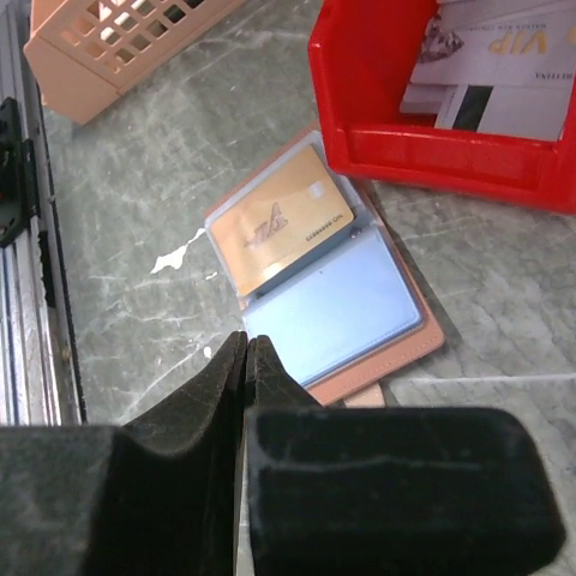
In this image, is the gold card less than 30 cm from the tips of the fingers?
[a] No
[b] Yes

b

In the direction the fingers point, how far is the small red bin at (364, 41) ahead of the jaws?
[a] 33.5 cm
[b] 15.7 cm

b

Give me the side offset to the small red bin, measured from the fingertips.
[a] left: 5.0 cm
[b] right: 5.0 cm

b

